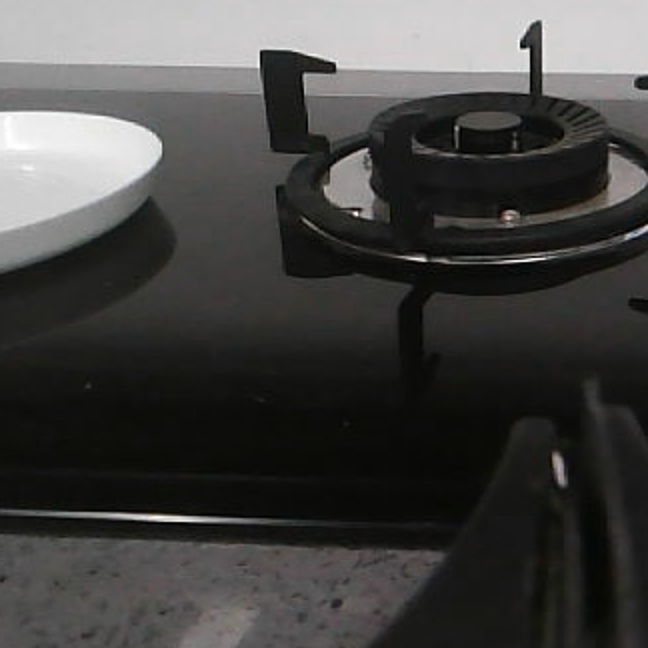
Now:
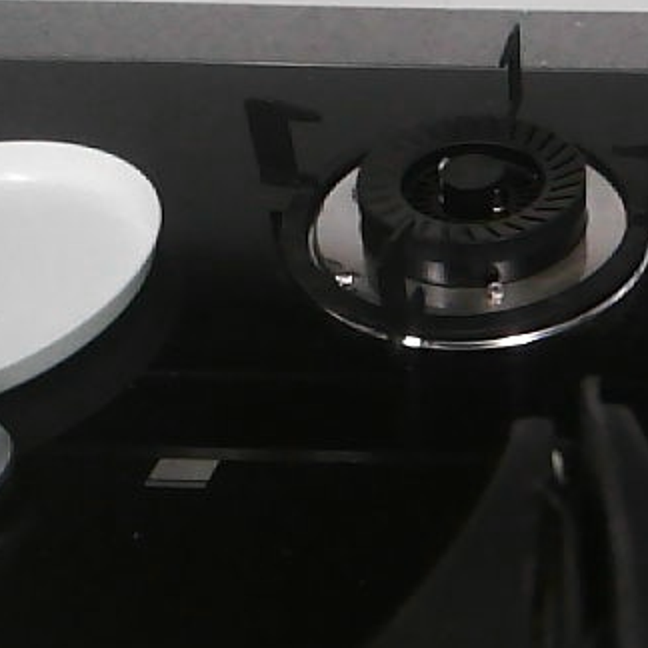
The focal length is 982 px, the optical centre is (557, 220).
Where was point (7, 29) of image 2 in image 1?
[35, 75]
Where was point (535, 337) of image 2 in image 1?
[553, 255]
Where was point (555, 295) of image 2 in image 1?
[575, 217]
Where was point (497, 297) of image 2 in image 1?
[513, 222]
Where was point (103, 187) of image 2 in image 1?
[101, 150]
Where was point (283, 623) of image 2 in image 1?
[249, 458]
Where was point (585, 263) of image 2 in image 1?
[607, 201]
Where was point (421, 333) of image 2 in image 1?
[429, 245]
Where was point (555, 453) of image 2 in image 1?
on the gripper
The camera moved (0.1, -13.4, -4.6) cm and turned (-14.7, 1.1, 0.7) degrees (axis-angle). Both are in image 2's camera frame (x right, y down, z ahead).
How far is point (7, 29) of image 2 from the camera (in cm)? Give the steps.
Same point in image 1: (35, 75)
Lens distortion: small
With the camera's turn undone = (35, 75) rotated by (14.7, -1.1, -0.7) degrees = (-33, -195)
Shift in y = -195 - 29 = -224 px
Pixels from centre = -195 - 220 = -415 px
Depth = (focal length · move down - pixels from centre · move ahead) / shift = (982 · (-13.4) - (-415) · (-4.6)) / (-224) = (-13158.8 - 1909) / (-224) = -15067.8 / (-224) = 67.3 cm
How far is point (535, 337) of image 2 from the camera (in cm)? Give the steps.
Same point in image 1: (553, 255)
Lens distortion: small
With the camera's turn undone = (553, 255) rotated by (14.7, -1.1, -0.7) degrees = (533, 0)
Shift in y = 0 - 337 = -337 px
Pixels from centre = 0 - 220 = -220 px
Depth = (focal length · move down - pixels from centre · move ahead) / shift = (982 · (-13.4) - (-220) · (-4.6)) / (-337) = (-13158.8 - 1012) / (-337) = -14170.8 / (-337) = 42.0 cm
